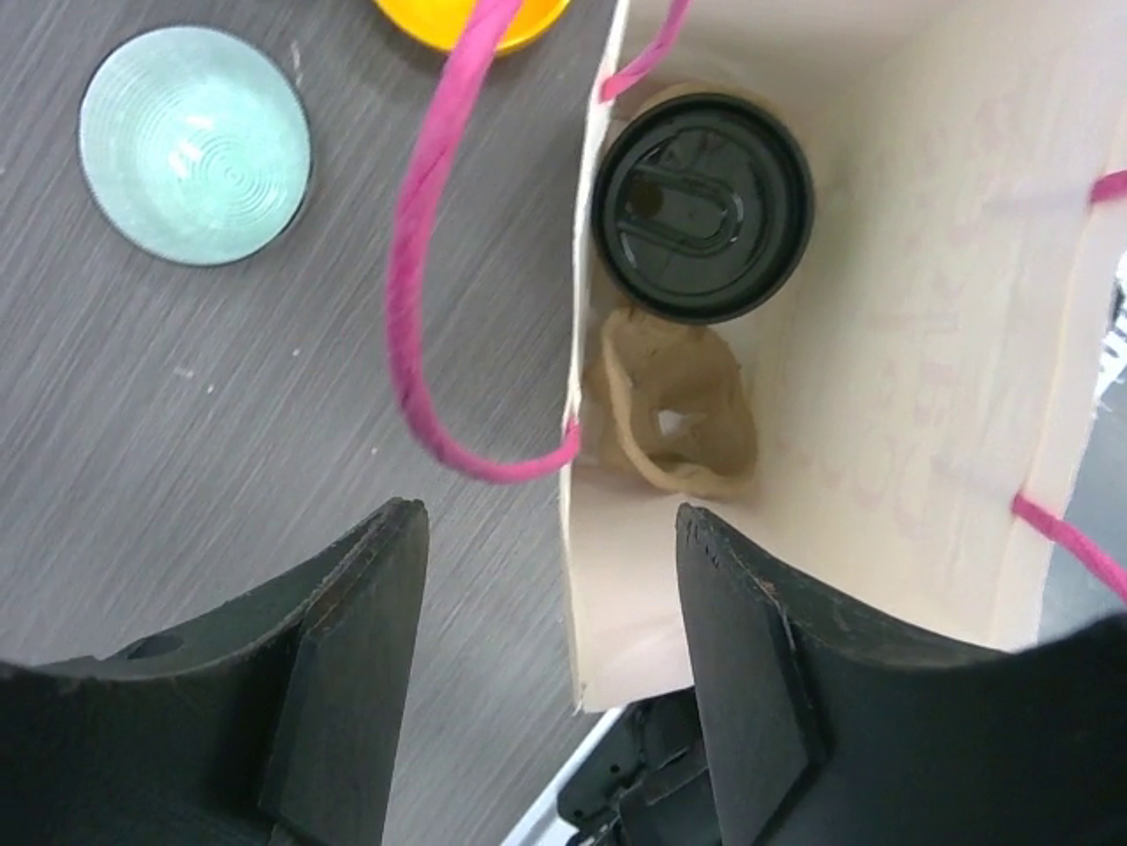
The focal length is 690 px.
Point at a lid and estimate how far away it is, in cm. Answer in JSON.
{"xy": [701, 210], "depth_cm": 27.9}
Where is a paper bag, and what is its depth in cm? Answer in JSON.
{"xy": [921, 365], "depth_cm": 23.5}
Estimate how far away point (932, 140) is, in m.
0.24
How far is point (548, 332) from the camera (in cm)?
40.9
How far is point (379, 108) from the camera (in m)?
0.38
